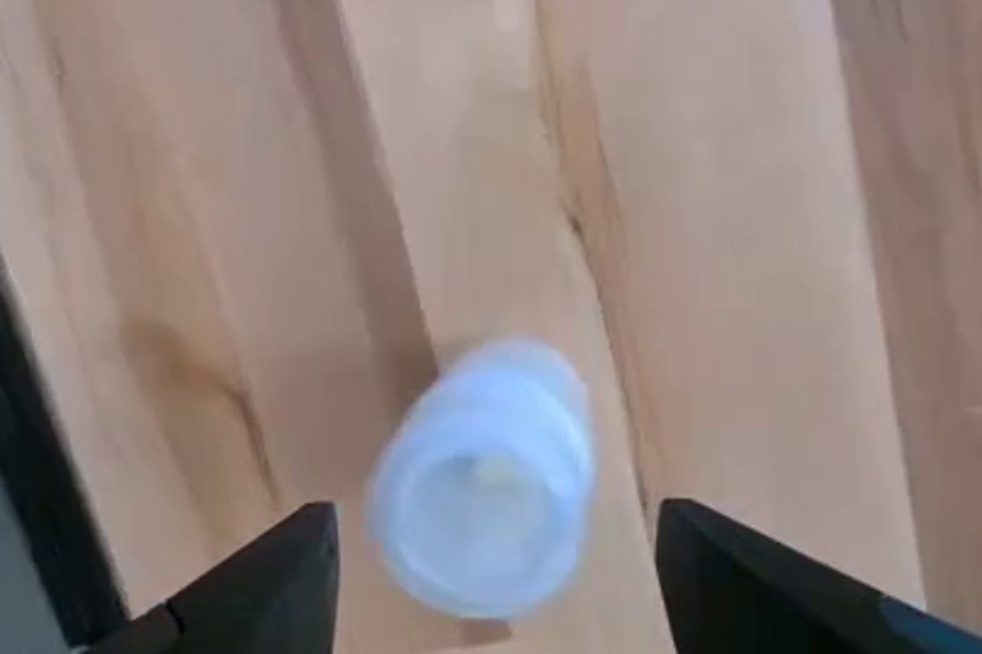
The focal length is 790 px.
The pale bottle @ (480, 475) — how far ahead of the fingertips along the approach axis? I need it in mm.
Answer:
24 mm
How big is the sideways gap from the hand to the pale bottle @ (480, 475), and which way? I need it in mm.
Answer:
Left: 4 mm
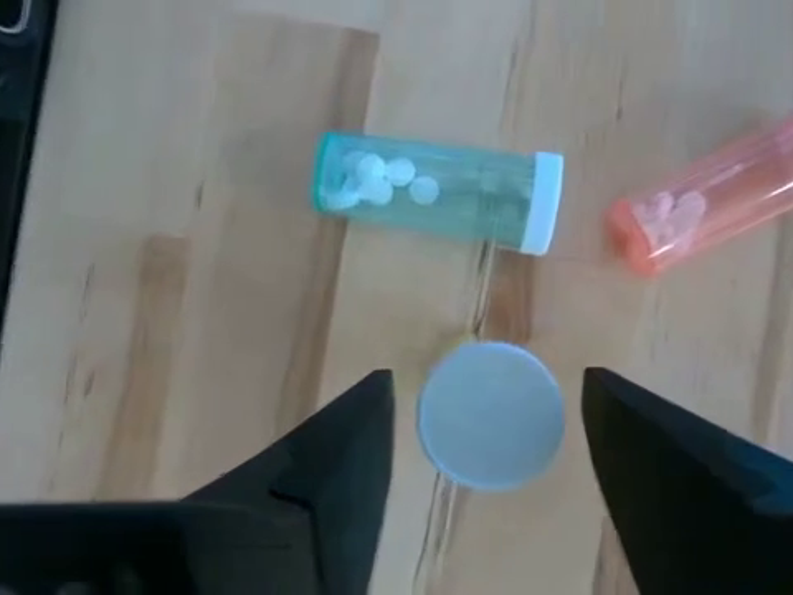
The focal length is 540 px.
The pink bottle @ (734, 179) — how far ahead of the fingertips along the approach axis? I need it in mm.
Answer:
61 mm
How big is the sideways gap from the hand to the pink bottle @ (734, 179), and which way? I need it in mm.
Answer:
Right: 72 mm
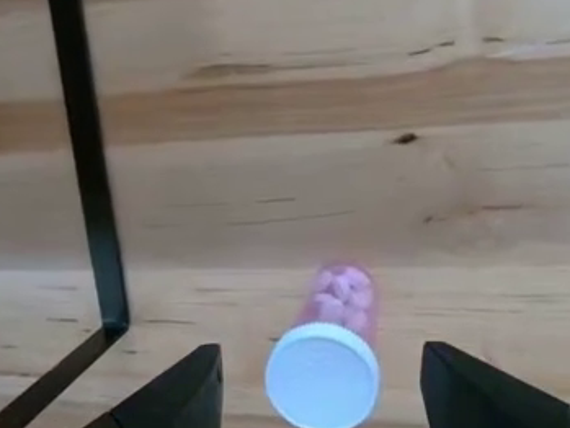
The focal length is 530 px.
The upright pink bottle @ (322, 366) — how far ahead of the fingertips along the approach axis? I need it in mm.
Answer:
12 mm
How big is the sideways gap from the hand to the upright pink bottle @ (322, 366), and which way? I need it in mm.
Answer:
Left: 1 mm
